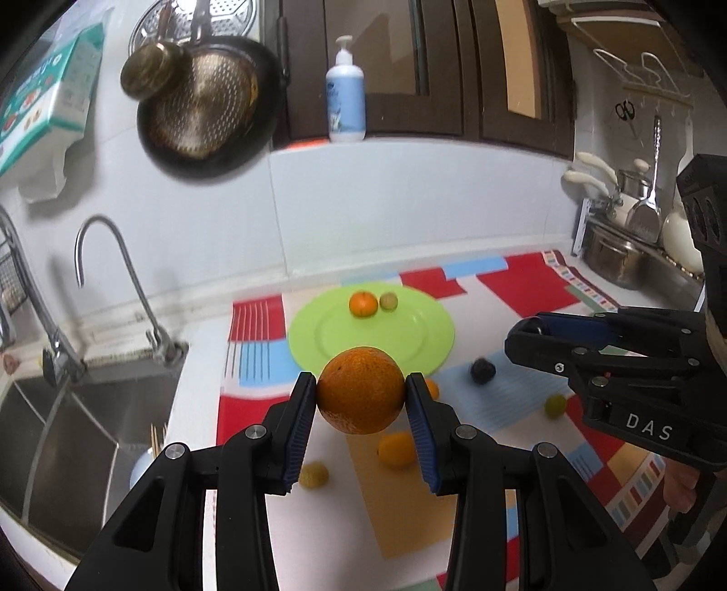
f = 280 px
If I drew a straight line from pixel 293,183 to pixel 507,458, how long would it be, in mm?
Somewhere around 411 millimeters.
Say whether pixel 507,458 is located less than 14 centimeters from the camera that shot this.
yes
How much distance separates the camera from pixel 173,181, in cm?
That's 31.6 centimeters.
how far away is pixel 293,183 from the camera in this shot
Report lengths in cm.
Approximately 37.6 centimeters.
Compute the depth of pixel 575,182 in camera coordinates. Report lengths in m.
Its depth is about 0.445 meters.
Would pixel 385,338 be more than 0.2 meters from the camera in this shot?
yes
